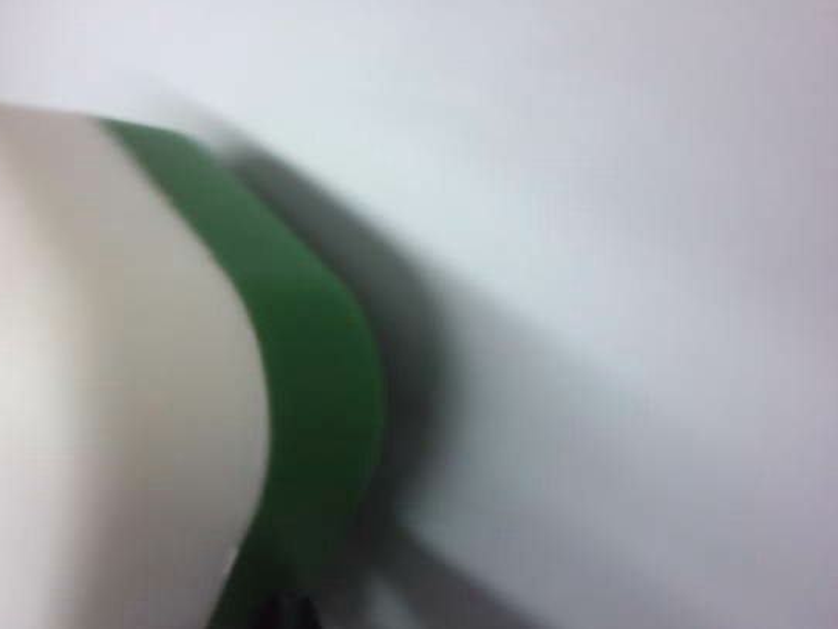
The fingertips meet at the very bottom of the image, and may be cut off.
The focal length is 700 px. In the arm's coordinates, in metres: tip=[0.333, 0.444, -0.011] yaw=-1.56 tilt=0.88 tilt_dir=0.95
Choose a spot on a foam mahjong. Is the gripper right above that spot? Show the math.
Foam mahjong: at (70, 419)
Spot straight below the gripper: (289, 612)
Gap right in the picture ≈ 0.000 m
Gap up in the picture ≈ 0.030 m
Picture right, in the arm's axes = (cos(yaw), sin(yaw)) = (cos(-1.56), sin(-1.56)) = (0.011, -1.000)
Picture up, in the arm's axes = (-sin(yaw), cos(yaw)) = (1.000, 0.011)
Move = gap right × picture right + gap up × picture up = 0.000 × (0.011, -1.000) + 0.030 × (1.000, 0.011) = (0.030, 0.000) m
Goal = tip + move = (0.333, 0.444) + (0.030, 0.000) = (0.363, 0.444) m
Length of the move = √(0.030² + 0.000²) = 0.030 m
Lined up (within 0.02 m)? 0.030 ≥ 0.02, so no
